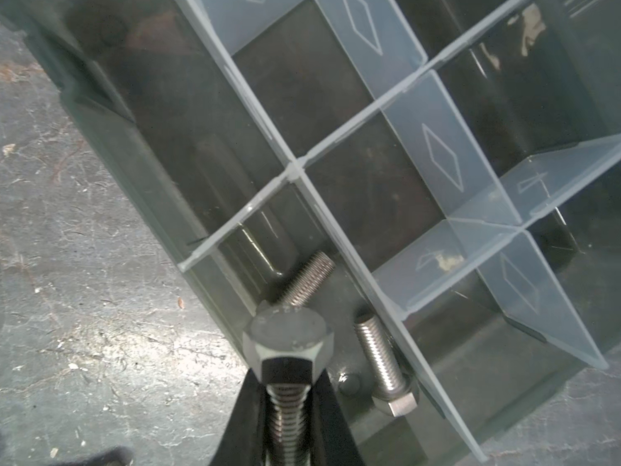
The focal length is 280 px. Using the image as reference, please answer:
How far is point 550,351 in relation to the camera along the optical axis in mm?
153

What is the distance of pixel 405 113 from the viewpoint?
0.471 ft

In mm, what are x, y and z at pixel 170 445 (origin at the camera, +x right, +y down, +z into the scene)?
(-89, 126, 172)

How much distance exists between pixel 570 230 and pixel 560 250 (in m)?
0.01

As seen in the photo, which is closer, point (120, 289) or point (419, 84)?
point (419, 84)

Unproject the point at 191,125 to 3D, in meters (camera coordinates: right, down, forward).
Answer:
(-0.068, -0.057, 0.153)

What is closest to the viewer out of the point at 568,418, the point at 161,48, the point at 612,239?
the point at 161,48

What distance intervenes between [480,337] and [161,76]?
240 mm

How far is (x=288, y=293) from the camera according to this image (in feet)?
0.50

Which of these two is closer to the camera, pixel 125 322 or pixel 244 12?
pixel 244 12

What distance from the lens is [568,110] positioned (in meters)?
0.14

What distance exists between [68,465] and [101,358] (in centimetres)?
7.0

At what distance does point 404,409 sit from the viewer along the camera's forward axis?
0.516 feet

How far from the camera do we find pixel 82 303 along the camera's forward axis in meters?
0.16

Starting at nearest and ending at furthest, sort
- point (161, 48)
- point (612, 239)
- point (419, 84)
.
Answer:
point (419, 84)
point (161, 48)
point (612, 239)

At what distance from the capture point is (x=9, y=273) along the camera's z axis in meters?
0.15

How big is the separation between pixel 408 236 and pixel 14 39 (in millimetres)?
250

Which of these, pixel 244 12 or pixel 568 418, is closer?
pixel 244 12

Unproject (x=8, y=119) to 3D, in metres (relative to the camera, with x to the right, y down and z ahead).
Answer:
(-0.174, -0.061, 0.145)

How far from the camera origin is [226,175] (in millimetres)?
159

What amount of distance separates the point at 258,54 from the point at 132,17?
0.235ft

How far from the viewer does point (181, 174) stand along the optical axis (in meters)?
0.16

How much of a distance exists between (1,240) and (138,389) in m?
0.12
